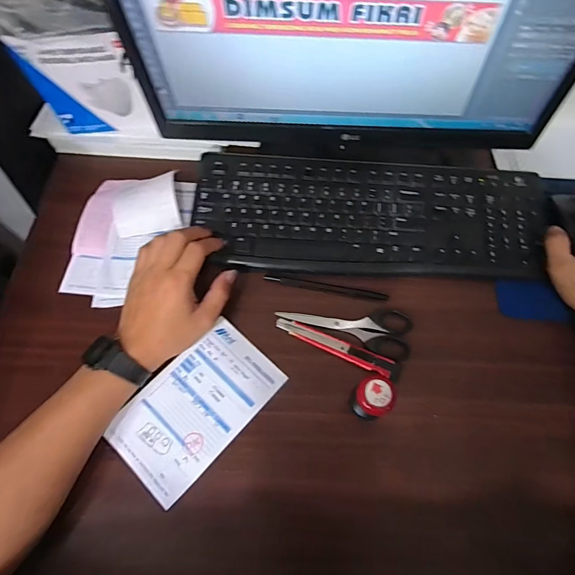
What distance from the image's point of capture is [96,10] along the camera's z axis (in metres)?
0.357

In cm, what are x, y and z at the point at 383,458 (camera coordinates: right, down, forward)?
(10.9, 19.2, 40.8)

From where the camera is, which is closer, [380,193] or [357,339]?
[357,339]

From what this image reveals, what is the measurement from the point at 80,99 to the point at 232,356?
337 mm

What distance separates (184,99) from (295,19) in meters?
0.146

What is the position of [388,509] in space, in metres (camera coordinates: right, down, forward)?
(0.119, 0.257, 0.421)

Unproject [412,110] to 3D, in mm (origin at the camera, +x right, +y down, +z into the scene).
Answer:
(140, -196, 397)

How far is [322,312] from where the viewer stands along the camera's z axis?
16.74 inches

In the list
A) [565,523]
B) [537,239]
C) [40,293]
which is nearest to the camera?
[565,523]

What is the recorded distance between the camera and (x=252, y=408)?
0.395 meters

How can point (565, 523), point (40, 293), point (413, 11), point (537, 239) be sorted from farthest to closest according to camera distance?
1. point (40, 293)
2. point (537, 239)
3. point (565, 523)
4. point (413, 11)

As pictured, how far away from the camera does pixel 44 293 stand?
1.546 ft

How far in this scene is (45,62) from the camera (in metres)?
0.404

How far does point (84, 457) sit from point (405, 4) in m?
0.493

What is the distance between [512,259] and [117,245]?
0.479 m

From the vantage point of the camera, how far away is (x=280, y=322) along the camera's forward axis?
425 mm

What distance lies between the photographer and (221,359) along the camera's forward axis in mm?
418

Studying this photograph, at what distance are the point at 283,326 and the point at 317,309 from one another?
0.044m

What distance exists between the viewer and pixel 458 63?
345 millimetres

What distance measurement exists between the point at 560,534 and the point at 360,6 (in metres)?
0.527

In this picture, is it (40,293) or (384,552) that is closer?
(384,552)

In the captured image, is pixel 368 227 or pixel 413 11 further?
pixel 368 227

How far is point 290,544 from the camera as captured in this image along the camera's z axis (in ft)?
1.458
